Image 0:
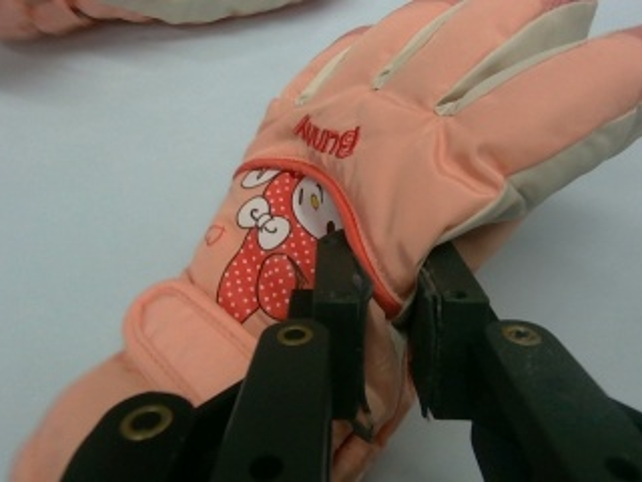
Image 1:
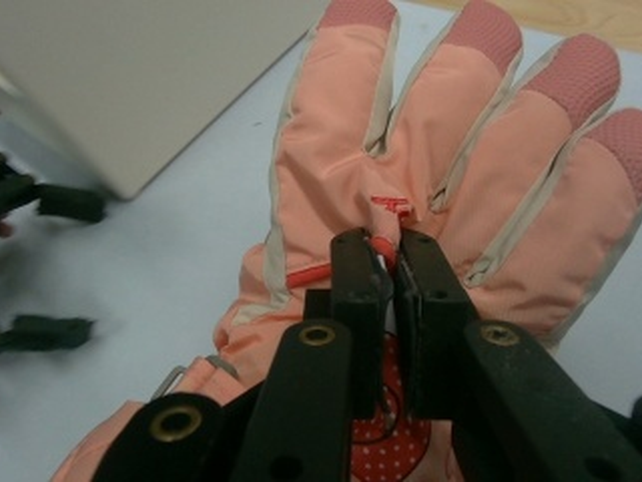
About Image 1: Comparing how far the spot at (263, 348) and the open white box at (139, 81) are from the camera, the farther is the open white box at (139, 81).
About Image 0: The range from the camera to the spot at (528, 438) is 0.053 m.
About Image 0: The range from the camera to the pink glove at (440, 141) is 0.092 m.
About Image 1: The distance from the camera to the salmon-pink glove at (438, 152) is 0.138 m.
